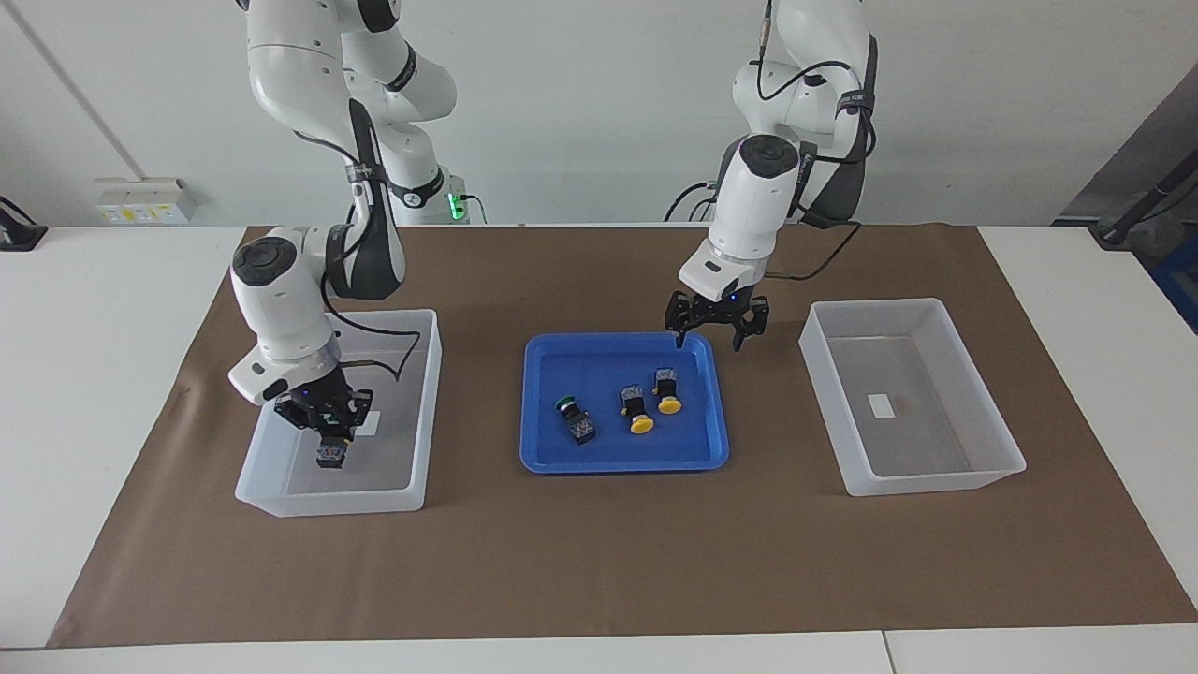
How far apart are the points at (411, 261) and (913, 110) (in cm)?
157.7
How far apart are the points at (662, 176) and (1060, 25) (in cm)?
115.3
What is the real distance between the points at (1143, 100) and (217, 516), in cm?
261.9
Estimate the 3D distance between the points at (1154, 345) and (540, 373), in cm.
117.6
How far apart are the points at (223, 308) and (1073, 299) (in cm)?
167.7
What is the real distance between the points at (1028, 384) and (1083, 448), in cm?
13.1
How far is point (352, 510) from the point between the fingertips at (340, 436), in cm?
11.8
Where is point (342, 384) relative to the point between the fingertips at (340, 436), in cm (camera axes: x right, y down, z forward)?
4.7, -9.1, -9.9
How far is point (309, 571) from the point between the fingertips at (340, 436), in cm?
19.7
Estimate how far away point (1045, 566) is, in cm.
85.2
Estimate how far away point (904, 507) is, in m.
0.897
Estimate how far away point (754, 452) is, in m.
0.944
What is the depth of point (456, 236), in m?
1.220
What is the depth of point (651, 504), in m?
0.888
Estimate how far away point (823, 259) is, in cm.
120.1
